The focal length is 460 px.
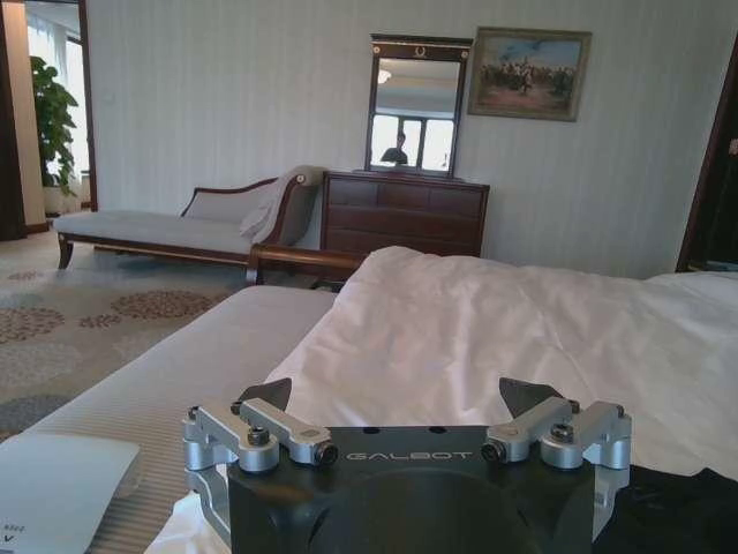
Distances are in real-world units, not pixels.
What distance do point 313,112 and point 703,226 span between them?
300.0cm

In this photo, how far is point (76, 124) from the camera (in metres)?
4.689

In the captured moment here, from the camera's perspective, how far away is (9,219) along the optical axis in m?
3.945

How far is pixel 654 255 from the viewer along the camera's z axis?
347.2 cm

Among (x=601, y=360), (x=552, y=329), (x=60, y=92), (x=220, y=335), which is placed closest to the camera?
(x=601, y=360)

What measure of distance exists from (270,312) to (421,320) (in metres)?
0.661

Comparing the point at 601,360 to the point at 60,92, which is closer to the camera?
the point at 601,360

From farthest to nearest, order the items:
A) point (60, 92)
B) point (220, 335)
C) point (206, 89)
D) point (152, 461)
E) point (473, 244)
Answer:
1. point (60, 92)
2. point (206, 89)
3. point (473, 244)
4. point (220, 335)
5. point (152, 461)

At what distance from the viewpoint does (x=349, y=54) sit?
3402mm

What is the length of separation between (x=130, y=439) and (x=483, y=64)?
338.4 centimetres

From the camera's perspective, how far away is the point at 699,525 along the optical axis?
0.429 m

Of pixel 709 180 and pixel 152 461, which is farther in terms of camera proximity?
pixel 709 180

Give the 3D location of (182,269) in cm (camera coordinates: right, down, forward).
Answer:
(-145.6, -10.1, 350.7)

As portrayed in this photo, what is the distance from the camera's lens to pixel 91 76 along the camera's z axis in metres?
3.656

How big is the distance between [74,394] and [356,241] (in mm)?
1982

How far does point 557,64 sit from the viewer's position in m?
3.255

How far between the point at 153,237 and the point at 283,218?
36.70 inches

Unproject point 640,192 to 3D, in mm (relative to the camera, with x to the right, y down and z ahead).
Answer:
(2020, -678, 3384)

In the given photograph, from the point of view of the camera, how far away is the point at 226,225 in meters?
3.419

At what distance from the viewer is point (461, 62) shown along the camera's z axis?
329.8 cm

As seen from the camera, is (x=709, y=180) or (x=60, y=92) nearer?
(x=709, y=180)

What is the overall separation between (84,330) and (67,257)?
4.429 feet

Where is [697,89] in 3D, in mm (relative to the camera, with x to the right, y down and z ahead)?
(2307, -1367, 3193)
